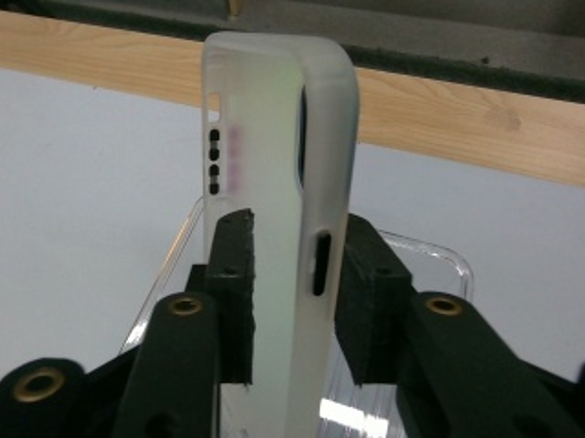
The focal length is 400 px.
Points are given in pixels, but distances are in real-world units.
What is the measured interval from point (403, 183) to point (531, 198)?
70 millimetres

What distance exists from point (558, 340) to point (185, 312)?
195 millimetres

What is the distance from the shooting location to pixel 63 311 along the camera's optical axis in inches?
7.78

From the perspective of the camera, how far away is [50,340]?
7.47 inches

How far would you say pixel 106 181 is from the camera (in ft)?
0.79

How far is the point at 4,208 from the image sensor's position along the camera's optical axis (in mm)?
230

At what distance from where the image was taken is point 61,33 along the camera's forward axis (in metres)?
0.35

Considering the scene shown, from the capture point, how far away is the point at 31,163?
0.25 m

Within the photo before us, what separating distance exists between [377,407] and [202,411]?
14.9 cm

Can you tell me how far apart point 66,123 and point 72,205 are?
0.242 ft

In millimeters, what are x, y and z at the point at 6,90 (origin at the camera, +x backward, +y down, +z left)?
(-285, -100, 221)

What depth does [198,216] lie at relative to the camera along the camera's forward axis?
227 millimetres

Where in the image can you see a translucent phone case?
(271, 117)

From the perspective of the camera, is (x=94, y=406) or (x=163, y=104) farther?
(x=163, y=104)

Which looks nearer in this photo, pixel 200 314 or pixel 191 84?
pixel 200 314

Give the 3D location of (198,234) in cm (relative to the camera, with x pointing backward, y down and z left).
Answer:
(-22.2, 0.9, 5.4)

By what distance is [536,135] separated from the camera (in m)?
0.29

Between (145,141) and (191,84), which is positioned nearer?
(145,141)
